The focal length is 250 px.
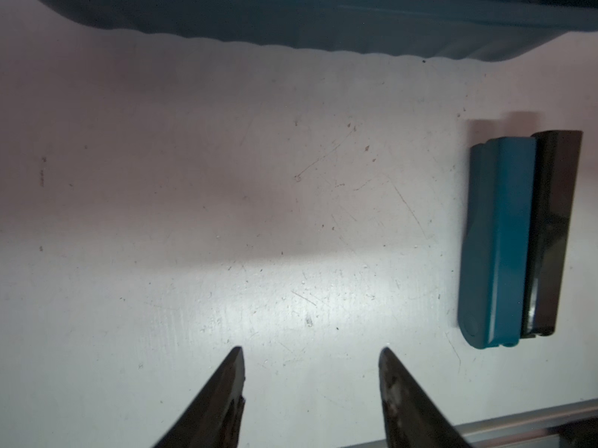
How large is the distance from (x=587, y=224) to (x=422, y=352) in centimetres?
17.3

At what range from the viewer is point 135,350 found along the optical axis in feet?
0.591

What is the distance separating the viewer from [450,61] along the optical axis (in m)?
0.178

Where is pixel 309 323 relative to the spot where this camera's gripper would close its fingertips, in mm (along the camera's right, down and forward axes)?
(5, 20, 93)

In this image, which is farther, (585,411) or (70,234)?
(585,411)

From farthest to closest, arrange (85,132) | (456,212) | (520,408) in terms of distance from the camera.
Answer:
(520,408) > (456,212) > (85,132)

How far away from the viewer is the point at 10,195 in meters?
0.164

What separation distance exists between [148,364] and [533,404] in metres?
0.321

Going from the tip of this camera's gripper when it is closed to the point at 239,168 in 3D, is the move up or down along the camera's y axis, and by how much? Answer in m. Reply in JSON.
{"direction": "up", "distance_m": 0.085}

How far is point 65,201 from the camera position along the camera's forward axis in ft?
0.548

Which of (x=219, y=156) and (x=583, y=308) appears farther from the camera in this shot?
(x=583, y=308)

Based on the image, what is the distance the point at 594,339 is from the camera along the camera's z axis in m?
0.215

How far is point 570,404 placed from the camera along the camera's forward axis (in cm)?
21.9

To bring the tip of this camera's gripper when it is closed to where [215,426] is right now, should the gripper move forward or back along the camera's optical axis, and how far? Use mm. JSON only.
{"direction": "back", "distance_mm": 27}

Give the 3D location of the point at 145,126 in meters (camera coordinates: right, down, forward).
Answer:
(-0.100, -0.060, 0.167)

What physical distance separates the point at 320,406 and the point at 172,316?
12.9 centimetres

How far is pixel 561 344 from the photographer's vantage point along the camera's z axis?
8.34 inches

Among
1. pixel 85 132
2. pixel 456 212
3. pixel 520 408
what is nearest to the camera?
pixel 85 132

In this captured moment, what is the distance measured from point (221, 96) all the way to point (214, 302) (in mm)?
133

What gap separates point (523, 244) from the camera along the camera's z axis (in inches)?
6.55

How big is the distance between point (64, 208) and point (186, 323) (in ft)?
0.345

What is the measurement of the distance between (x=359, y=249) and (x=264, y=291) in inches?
2.96

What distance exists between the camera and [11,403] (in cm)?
17.6

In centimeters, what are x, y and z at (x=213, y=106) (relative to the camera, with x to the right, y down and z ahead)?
(-5.7, -7.3, 16.8)

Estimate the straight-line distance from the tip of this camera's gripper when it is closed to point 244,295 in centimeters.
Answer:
9.7

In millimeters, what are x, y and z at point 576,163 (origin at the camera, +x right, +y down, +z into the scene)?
(188, -38, 162)
